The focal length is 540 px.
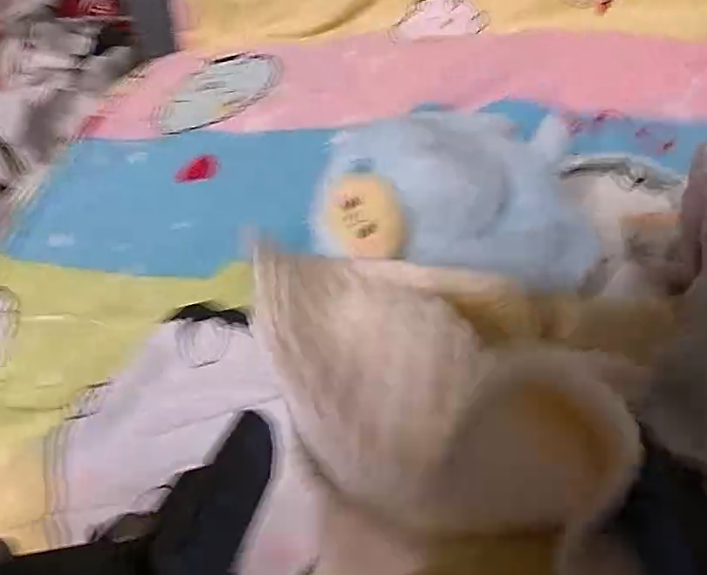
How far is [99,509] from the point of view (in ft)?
0.69

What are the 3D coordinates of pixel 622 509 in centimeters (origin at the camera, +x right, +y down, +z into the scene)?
(4.6, 4.0, 8.0)

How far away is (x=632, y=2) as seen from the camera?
0.34 meters

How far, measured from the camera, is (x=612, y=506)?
79mm

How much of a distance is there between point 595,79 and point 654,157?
0.08 m

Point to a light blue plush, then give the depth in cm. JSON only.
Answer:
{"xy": [467, 208], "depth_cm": 17.3}

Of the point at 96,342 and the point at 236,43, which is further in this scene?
the point at 236,43

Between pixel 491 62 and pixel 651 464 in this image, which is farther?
pixel 491 62

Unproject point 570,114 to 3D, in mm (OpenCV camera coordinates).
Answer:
(123, -102, 282)

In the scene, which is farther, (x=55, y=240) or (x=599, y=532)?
(x=55, y=240)

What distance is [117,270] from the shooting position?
295mm

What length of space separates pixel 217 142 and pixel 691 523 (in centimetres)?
34.0

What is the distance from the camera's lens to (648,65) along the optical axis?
0.966 feet

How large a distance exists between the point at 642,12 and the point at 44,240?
471 millimetres

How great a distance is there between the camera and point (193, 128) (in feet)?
1.18

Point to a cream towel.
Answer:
(441,400)

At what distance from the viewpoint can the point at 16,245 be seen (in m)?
0.33

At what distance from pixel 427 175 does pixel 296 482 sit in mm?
127

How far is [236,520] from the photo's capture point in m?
0.09
